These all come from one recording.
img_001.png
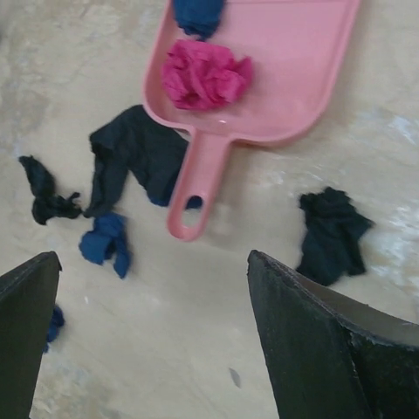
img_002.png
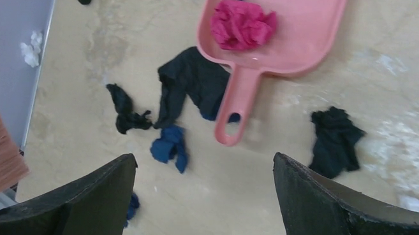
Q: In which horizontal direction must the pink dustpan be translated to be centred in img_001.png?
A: Left
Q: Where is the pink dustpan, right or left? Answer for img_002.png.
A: Right
